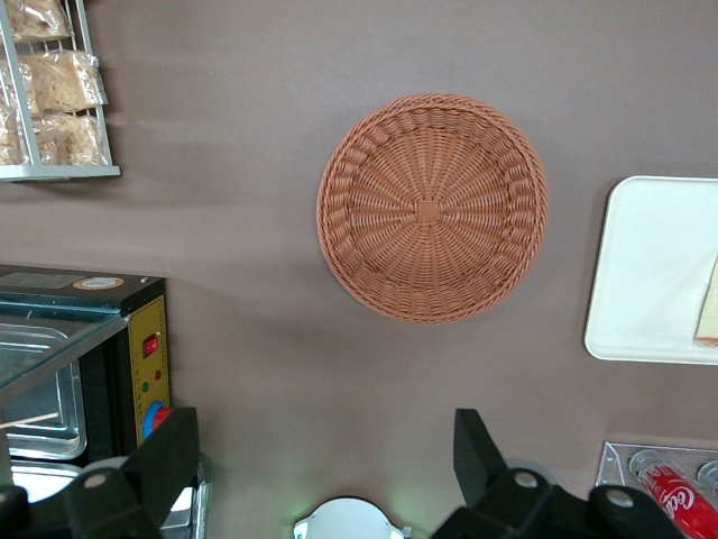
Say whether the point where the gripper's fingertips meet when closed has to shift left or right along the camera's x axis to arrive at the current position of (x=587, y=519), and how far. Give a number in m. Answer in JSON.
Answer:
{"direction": "right", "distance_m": 0.062}

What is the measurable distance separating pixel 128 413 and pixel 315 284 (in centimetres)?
30.2

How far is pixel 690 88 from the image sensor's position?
21.85 inches

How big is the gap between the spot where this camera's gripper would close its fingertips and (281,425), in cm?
58.7

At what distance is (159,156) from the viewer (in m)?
0.609

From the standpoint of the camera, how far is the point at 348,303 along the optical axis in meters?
0.648

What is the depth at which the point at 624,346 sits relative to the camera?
0.643 meters

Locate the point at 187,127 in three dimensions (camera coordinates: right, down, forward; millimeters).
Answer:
(-240, -204, 597)

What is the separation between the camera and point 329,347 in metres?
0.668

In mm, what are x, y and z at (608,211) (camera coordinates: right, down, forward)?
(338, -87, 593)

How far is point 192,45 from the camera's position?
1.872ft

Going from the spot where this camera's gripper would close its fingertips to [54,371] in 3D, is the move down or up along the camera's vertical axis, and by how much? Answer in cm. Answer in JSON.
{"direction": "down", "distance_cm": 4.2}

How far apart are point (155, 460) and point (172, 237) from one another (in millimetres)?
575

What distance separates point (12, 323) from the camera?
0.541 metres

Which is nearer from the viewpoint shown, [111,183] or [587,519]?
[587,519]

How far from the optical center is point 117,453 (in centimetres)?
58.3

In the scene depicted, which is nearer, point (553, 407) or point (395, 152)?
point (395, 152)

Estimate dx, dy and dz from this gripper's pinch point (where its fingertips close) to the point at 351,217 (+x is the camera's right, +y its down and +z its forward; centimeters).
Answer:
(-0.2, -13.2, 43.7)

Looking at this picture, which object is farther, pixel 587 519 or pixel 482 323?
pixel 482 323

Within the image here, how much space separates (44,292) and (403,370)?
499mm

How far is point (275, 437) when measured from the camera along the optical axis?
71.1cm

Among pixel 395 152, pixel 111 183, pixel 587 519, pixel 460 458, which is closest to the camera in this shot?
pixel 587 519

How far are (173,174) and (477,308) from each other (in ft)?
1.518

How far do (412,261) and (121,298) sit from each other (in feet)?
1.253

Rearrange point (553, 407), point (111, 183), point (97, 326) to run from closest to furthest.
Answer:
point (97, 326)
point (111, 183)
point (553, 407)

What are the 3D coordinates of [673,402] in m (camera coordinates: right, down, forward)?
(0.478, 0.195, 0.663)

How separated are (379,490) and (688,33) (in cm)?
78.2
